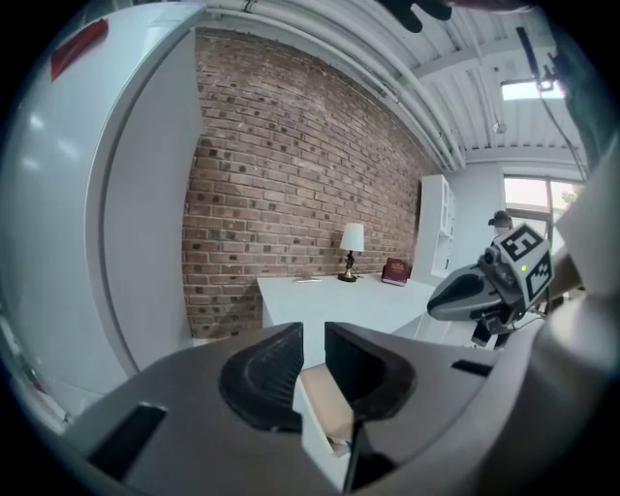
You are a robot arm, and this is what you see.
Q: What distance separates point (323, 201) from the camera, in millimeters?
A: I'd estimate 915mm.
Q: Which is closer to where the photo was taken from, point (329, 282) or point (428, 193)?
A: It's point (329, 282).
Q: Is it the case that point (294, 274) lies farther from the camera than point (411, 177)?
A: No.
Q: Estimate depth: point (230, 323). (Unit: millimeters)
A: Its depth is about 737mm.
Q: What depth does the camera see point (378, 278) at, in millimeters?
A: 1081mm or so.
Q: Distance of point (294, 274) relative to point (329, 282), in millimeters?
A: Looks like 223mm.
